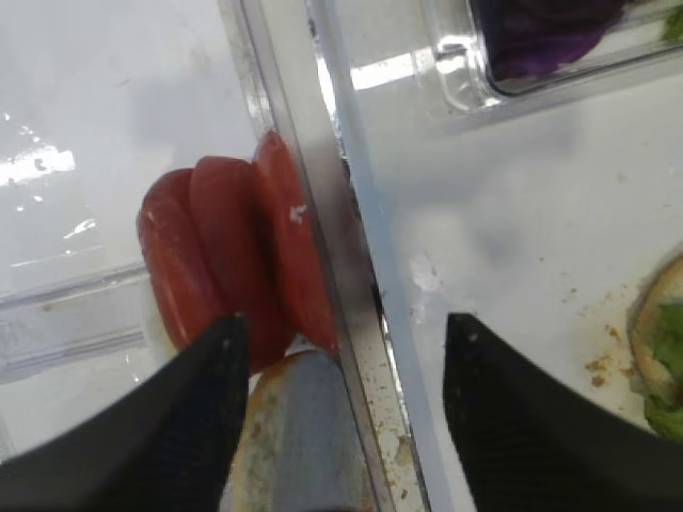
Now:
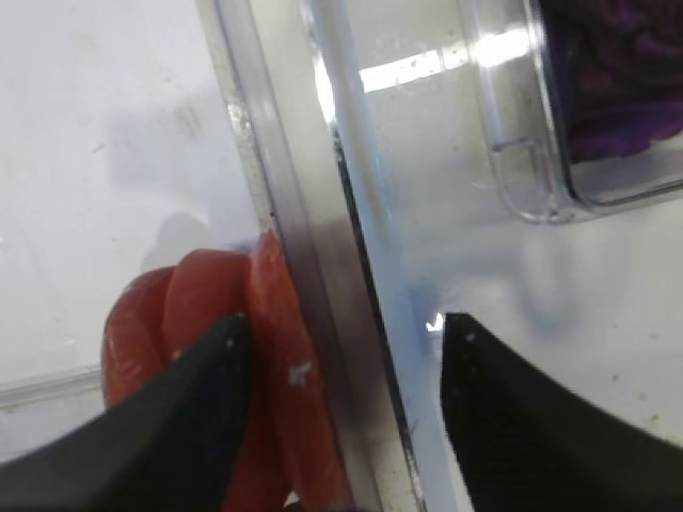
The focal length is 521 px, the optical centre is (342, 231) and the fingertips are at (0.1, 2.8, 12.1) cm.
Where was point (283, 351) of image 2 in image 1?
[287, 199]
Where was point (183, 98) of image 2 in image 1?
[196, 39]
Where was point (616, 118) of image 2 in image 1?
[532, 46]
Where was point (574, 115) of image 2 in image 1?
[500, 45]
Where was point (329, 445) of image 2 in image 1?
[322, 287]
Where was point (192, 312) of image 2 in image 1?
[212, 192]
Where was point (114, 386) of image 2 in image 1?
[154, 242]
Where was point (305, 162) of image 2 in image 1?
[296, 93]
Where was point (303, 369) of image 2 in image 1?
[301, 209]
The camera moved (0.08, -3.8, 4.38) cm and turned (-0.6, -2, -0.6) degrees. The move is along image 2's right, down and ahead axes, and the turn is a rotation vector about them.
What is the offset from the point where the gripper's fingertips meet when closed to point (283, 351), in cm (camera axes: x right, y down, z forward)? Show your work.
In image 1: (287, 199)
Lens distortion: small
Corrected for the turn = (287, 199) rotated by (0.6, 2, 0.6) degrees = (306, 193)
Parallax in y = 193 − 351 = -158 px
Pixels from centre = 193 − 231 = -38 px
Depth = (focal length × move down − pixels from centre × move ahead) ÷ parallax = (521 × (-3.8) − (-38) × 4.38) ÷ (-158) = (-1979.8 − (-166.44)) ÷ (-158) = -1813.36 ÷ (-158) = 11.5 cm
Right of the camera = (x − centre x) × depth ÷ focal length = (283 − 342) × 11.5 ÷ 521 = -1.3 cm
Down from the camera = (y − centre y) × depth ÷ focal length = (351 − 231) × 11.5 ÷ 521 = 2.6 cm
From the fingertips = (right, down, depth) − fingertips = (-1.3, 2.6, 11.5) − (0.1, 2.8, 12.1) = (-1.4, -0.2, -0.6) cm
If I closed now, would that point be between the fingertips? yes
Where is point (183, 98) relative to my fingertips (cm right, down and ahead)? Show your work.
In image 1: (196, 39)
Lens distortion: small
Corrected for the turn = (196, 39) rotated by (0.6, 2, 0.6) degrees = (217, 33)
Parallax in y = 33 − 98 = -65 px
Pixels from centre = 33 − 231 = -198 px
Depth = (focal length × move down − pixels from centre × move ahead) ÷ parallax = (521 × (-3.8) − (-198) × 4.38) ÷ (-65) = (-1979.8 − (-867.24)) ÷ (-65) = -1112.56 ÷ (-65) = 17.1 cm
Right of the camera = (x − centre x) × depth ÷ focal length = (183 − 342) × 17.1 ÷ 521 = -5.2 cm
Down from the camera = (y − centre y) × depth ÷ focal length = (98 − 231) × 17.1 ÷ 521 = -4.4 cm
From the fingertips = (right, down, depth) − fingertips = (-5.2, -4.4, 17.1) − (0.1, 2.8, 12.1) = (-5.3, -7.2, 5.0) cm
If I closed now, would that point be between the fingertips? no
